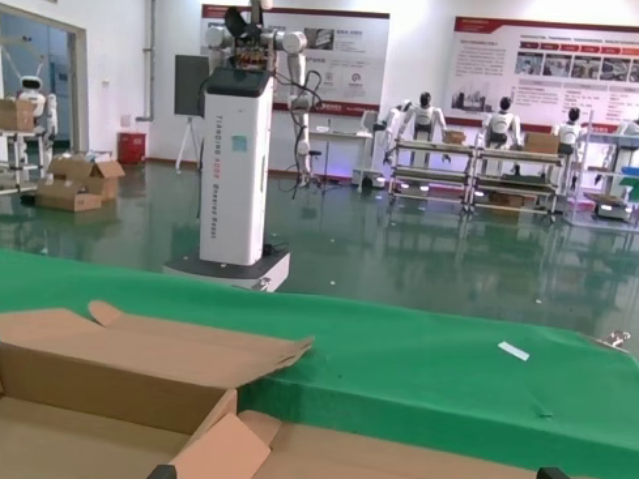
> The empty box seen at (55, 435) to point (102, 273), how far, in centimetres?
44.4 centimetres.
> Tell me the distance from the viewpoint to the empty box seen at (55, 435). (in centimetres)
43.2 centimetres.
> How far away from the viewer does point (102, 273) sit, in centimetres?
84.1 centimetres.
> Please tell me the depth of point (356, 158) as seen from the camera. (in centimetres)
652.8 centimetres.
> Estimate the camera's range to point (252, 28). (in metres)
2.546 metres.
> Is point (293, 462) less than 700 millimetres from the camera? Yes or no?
Yes.
